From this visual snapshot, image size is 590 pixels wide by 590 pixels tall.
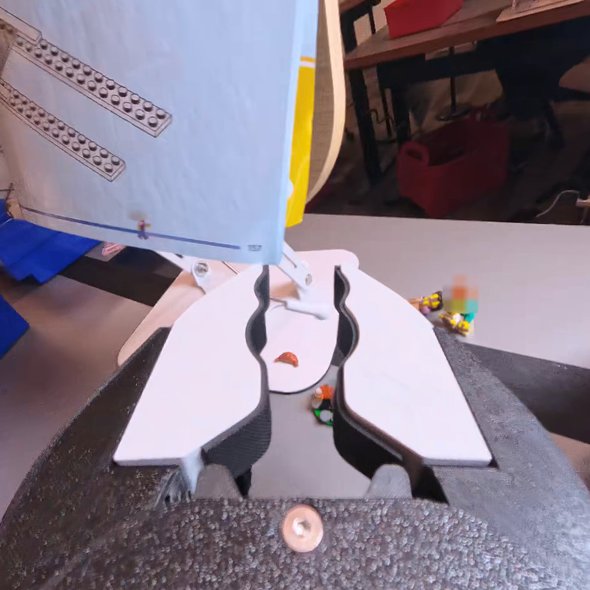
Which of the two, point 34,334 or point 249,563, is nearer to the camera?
point 249,563

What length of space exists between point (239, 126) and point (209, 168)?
0.071 feet

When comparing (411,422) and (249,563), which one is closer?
(249,563)

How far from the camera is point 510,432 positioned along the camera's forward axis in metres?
0.066

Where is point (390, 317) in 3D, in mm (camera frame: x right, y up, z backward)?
(28, -6, -98)

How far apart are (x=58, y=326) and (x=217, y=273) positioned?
0.727 feet

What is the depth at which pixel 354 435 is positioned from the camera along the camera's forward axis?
7.1cm

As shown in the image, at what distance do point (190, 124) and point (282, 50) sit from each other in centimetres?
4.5

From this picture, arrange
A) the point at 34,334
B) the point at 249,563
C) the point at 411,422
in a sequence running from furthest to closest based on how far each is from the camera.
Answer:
the point at 34,334 → the point at 411,422 → the point at 249,563

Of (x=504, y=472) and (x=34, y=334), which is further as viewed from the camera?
(x=34, y=334)

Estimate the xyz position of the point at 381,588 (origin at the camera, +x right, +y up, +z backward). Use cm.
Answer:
(1.1, -3.8, -4.4)

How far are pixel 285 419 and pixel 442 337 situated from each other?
17.4 centimetres

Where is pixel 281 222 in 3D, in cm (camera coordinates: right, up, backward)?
(-0.5, 2.9, -13.3)

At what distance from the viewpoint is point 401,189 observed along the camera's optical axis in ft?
5.549

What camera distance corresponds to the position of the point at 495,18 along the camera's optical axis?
1.027 meters

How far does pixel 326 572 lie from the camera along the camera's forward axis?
4.6 cm

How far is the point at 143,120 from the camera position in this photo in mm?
140

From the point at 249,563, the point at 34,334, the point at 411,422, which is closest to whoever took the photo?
the point at 249,563

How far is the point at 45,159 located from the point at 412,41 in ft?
4.607

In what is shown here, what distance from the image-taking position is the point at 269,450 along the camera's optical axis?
0.228 m

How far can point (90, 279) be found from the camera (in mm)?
507

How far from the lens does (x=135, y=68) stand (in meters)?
0.132

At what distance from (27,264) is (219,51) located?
547mm
